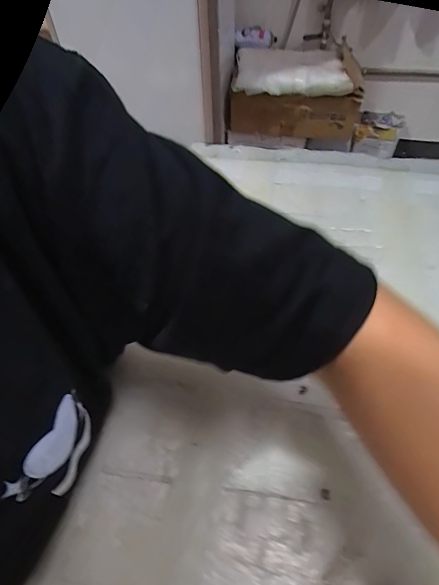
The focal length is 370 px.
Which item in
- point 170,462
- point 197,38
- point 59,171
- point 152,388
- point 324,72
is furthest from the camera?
point 324,72

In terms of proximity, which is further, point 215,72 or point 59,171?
point 215,72

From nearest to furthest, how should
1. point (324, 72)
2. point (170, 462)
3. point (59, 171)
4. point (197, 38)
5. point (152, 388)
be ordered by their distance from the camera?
1. point (59, 171)
2. point (170, 462)
3. point (152, 388)
4. point (197, 38)
5. point (324, 72)

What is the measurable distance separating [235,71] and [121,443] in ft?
4.800

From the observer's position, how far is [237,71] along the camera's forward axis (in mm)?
1383

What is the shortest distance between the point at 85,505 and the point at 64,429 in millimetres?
113

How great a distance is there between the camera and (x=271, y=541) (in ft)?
0.893

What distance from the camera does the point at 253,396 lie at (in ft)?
1.104

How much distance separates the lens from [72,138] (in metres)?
0.155

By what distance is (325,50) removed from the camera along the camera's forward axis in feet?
4.524

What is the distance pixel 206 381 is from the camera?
0.344 meters

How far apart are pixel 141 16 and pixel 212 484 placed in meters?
1.443

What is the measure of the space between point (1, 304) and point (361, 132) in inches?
70.70

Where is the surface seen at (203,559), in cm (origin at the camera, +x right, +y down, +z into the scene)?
(-1.2, 19.4, 26.6)

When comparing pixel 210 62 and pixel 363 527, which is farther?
pixel 210 62

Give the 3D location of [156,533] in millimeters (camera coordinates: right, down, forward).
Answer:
(-48, 183, 278)

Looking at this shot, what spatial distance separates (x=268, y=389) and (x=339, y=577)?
143mm

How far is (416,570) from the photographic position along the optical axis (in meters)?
0.257

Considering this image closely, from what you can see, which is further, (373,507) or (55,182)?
(373,507)

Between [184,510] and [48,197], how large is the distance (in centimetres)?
25.2

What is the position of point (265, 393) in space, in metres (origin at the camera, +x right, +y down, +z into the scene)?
(0.043, 0.093, 0.338)

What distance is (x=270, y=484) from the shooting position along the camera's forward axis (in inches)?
11.59

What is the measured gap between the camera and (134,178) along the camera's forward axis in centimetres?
16.6
